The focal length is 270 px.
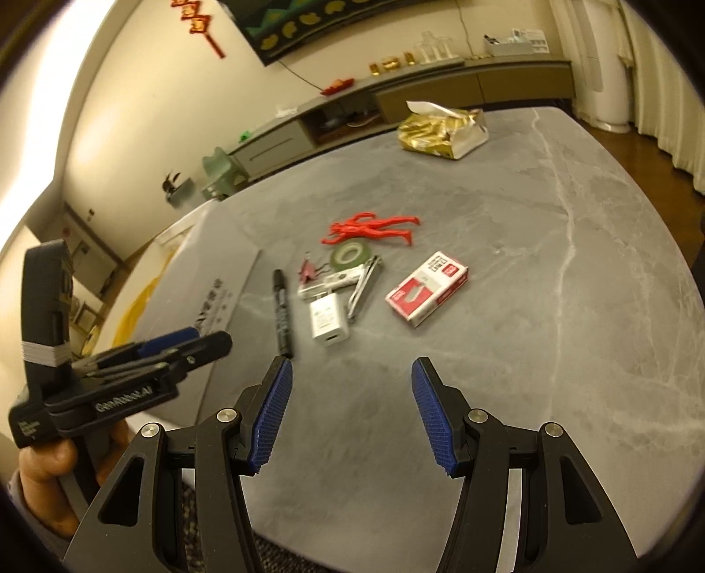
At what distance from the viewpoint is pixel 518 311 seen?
0.629 feet

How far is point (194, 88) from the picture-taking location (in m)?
1.48

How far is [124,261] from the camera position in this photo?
13.672ft

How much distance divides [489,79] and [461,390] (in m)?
1.51

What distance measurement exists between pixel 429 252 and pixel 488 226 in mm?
73

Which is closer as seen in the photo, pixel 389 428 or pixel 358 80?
pixel 389 428

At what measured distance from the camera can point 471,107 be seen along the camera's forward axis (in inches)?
43.37

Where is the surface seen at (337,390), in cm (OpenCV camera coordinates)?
(-1.0, 8.6, 22.7)

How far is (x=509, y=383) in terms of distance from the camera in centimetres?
16.5

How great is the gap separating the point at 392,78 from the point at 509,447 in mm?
1581

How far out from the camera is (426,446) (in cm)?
16.6

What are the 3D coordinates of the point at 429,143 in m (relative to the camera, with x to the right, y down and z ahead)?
(0.127, -0.234, 0.370)

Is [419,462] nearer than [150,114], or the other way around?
[419,462]

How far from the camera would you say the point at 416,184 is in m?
0.36

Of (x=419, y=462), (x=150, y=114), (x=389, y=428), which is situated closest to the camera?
(x=419, y=462)

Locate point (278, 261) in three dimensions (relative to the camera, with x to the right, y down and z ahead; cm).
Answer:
(-10.4, -4.6, 39.3)

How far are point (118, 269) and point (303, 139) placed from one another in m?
5.28

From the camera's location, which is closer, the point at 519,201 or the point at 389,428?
the point at 389,428

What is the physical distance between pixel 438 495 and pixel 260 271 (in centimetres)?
36.8

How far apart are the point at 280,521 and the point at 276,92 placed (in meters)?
2.17

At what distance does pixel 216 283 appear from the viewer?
344 millimetres

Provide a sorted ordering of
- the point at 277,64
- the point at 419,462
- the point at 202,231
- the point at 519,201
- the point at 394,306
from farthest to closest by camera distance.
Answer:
the point at 277,64 > the point at 202,231 > the point at 519,201 > the point at 394,306 > the point at 419,462

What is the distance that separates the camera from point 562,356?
15.3 centimetres
